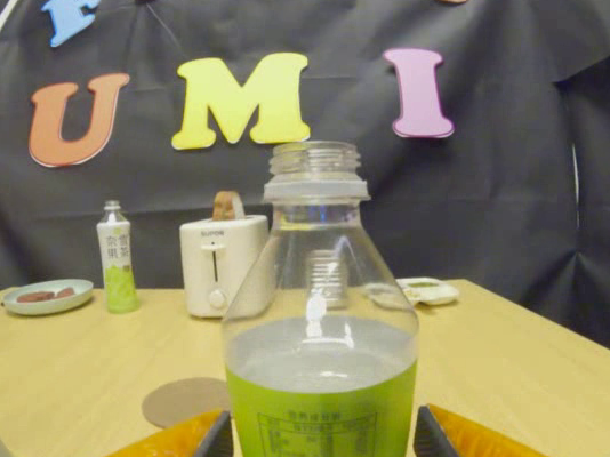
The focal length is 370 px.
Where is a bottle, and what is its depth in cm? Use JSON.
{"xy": [322, 318], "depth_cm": 11.4}
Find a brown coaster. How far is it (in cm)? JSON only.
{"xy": [195, 395], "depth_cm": 32.3}
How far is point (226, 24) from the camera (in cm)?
75.2
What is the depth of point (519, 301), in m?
0.85
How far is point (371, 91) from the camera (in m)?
0.80
